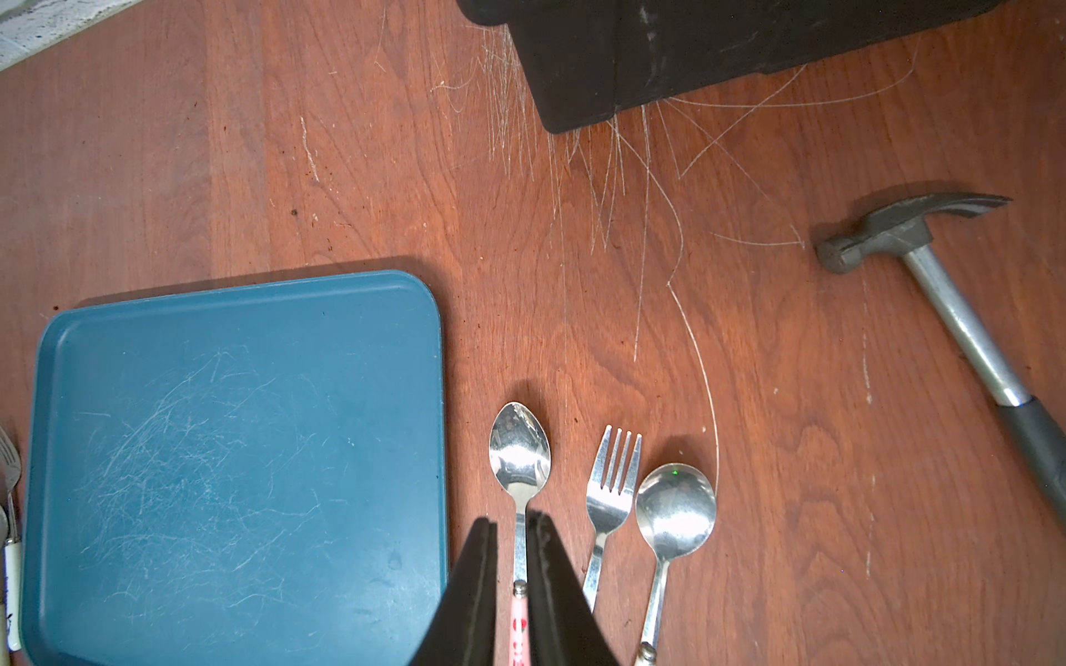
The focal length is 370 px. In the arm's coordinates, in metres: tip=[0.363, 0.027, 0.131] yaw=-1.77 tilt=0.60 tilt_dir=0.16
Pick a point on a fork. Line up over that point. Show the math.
Fork: at (608, 495)
Where the gripper would land: (570, 448)
Gap right in the picture: about 0.021 m
Gap up in the picture: about -0.021 m
Picture right, in the arm's axes = (cos(yaw), sin(yaw)) = (cos(-1.77), sin(-1.77)) = (-0.198, -0.980)
Picture up, in the arm's axes = (-sin(yaw), cos(yaw)) = (0.980, -0.198)
Move = gap right * picture right + gap up * picture up = 0.021 * (-0.198, -0.980) + (-0.021) * (0.980, -0.198) = (-0.025, -0.016) m
Goal = tip + move = (0.363, 0.027) + (-0.025, -0.016) = (0.338, 0.011) m
Distance to move = sqrt((-0.025)^2 + (-0.016)^2) = 0.030 m
Lined up before moving (within 0.02 m)? 0.030 >= 0.02, so no
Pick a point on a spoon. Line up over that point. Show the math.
Spoon: at (519, 454)
Where the gripper would land: (570, 448)
Gap right in the picture: about -0.026 m
Gap up in the picture: about -0.003 m
Picture right, in the arm's axes = (cos(yaw), sin(yaw)) = (cos(-1.77), sin(-1.77)) = (-0.198, -0.980)
Picture up, in the arm's axes = (-sin(yaw), cos(yaw)) = (0.980, -0.198)
Move = gap right * picture right + gap up * picture up = -0.026 * (-0.198, -0.980) + (-0.003) * (0.980, -0.198) = (0.002, 0.026) m
Goal = tip + move = (0.363, 0.027) + (0.002, 0.026) = (0.365, 0.053) m
Distance to move = sqrt(0.002^2 + 0.026^2) = 0.026 m
Lined up before moving (within 0.02 m)? 0.026 >= 0.02, so no
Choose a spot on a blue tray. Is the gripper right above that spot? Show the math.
Blue tray: at (239, 525)
Where the gripper would land: (570, 448)
Gap right in the picture: about -0.229 m
Gap up in the picture: about -0.064 m
Picture right, in the arm's axes = (cos(yaw), sin(yaw)) = (cos(-1.77), sin(-1.77)) = (-0.198, -0.980)
Picture up, in the arm's axes = (-sin(yaw), cos(yaw)) = (0.980, -0.198)
Move = gap right * picture right + gap up * picture up = -0.229 * (-0.198, -0.980) + (-0.064) * (0.980, -0.198) = (-0.017, 0.237) m
Goal = tip + move = (0.363, 0.027) + (-0.017, 0.237) = (0.346, 0.264) m
Distance to move = sqrt((-0.017)^2 + 0.237^2) = 0.238 m
Lined up (within 0.02 m)? 0.238 >= 0.02, so no
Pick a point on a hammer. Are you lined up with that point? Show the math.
Hammer: at (894, 232)
Where the gripper would land: (570, 448)
Gap right in the picture: about 0.145 m
Gap up in the picture: about 0.098 m
Picture right, in the arm's axes = (cos(yaw), sin(yaw)) = (cos(-1.77), sin(-1.77)) = (-0.198, -0.980)
Picture up, in the arm's axes = (-sin(yaw), cos(yaw)) = (0.980, -0.198)
Move = gap right * picture right + gap up * picture up = 0.145 * (-0.198, -0.980) + 0.098 * (0.980, -0.198) = (0.067, -0.162) m
Goal = tip + move = (0.363, 0.027) + (0.067, -0.162) = (0.430, -0.135) m
Distance to move = sqrt(0.067^2 + (-0.162)^2) = 0.175 m
Lined up (within 0.02 m)? 0.175 >= 0.02, so no
